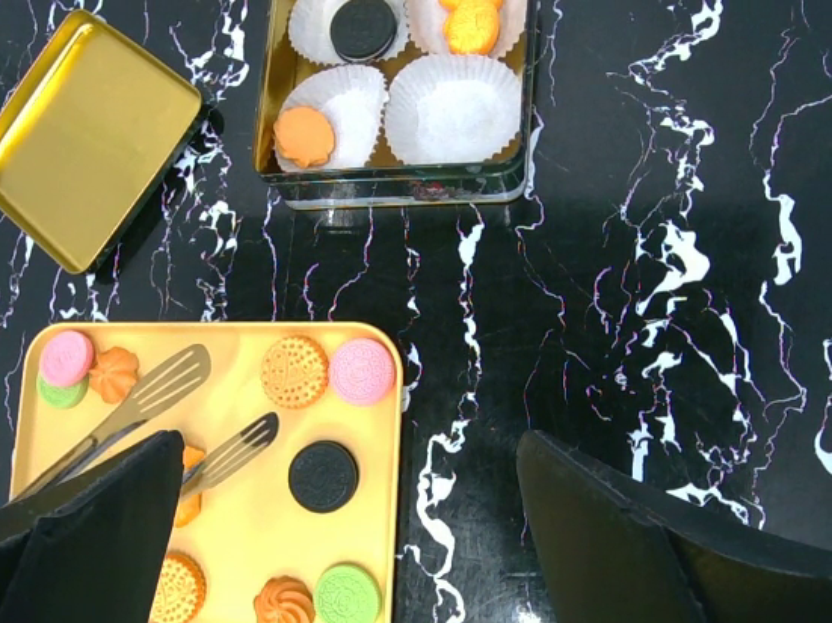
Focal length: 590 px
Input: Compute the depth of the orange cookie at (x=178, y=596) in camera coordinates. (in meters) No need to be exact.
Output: It's roughly 0.40 meters from the lens.
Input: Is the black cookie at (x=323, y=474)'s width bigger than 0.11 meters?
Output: no
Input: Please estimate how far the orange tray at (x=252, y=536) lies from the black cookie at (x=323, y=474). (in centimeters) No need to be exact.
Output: It comes to 7 centimeters.
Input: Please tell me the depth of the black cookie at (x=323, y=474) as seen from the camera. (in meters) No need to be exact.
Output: Close to 0.38 meters.
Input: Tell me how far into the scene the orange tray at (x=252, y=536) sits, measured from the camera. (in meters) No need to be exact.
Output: I'd estimate 0.40 meters.
